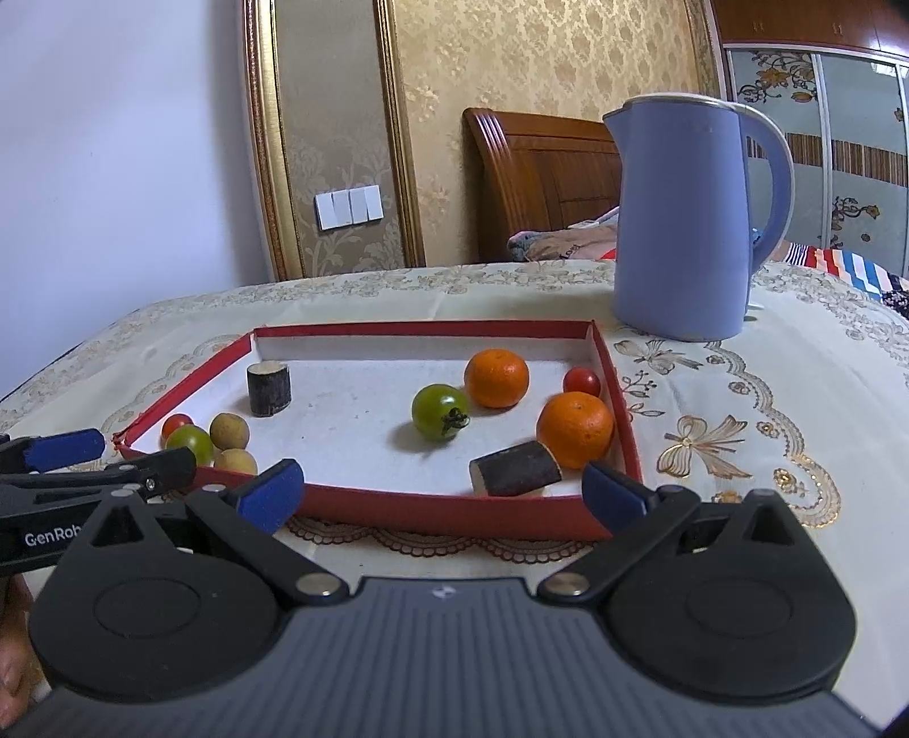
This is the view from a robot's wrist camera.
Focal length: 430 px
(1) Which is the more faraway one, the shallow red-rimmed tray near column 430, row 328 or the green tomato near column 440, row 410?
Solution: shallow red-rimmed tray
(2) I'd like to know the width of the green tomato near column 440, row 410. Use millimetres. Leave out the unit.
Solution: 35
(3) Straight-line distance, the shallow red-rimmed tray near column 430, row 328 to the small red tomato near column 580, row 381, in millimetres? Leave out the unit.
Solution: 137
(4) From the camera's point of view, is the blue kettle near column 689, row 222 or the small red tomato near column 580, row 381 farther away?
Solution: blue kettle
